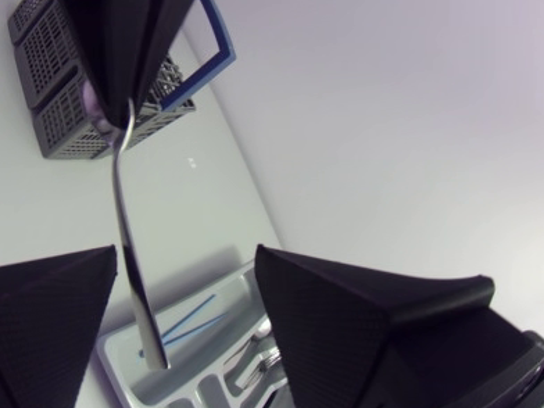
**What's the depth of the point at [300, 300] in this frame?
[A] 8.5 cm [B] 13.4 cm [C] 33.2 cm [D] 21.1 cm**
A

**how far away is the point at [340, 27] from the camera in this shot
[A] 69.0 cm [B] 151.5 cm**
A

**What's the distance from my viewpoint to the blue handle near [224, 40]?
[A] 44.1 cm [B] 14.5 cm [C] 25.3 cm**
C

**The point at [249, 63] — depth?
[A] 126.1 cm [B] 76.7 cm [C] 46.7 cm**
B

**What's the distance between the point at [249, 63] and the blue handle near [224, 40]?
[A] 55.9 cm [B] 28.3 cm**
A

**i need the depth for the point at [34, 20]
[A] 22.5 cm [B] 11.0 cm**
A

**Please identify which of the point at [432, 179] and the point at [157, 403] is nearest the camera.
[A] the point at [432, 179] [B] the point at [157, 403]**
B

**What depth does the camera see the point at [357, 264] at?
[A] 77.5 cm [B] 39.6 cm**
A

